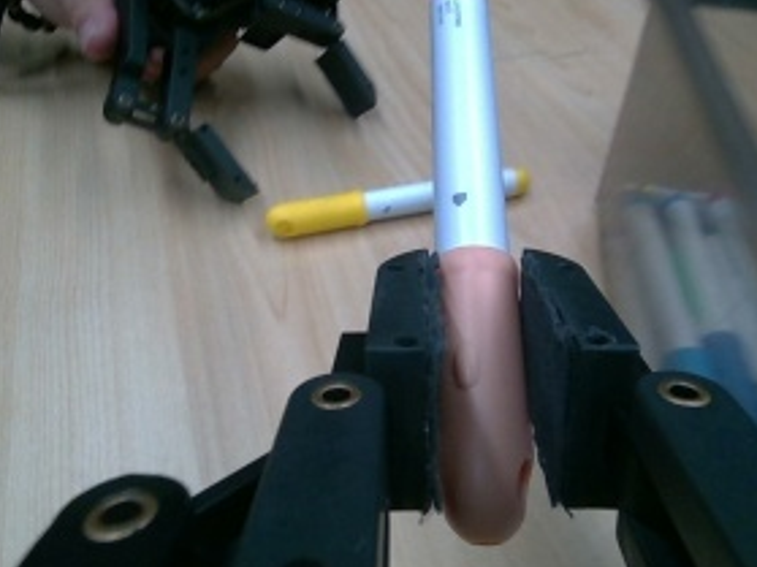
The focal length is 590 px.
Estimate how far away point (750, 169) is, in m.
0.139
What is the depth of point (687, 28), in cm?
18.3
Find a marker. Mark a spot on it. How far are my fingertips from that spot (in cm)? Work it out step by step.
Where the fingertips would meet: pixel (474, 292), depth ≈ 11.2 cm
Marker: pixel (487, 432), depth ≈ 8.8 cm
Forward = object depth - fingertip depth = 8.8 - 11.2 = -2.4 cm
Right of the fingertips ≈ 0.0 cm
Down from the fingertips ≈ 2.0 cm
Total distance = √(forward² + right² + down²) = √((-2.4)² + 0.0² + 2.0²) = 3.1 cm
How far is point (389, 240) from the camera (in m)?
0.288
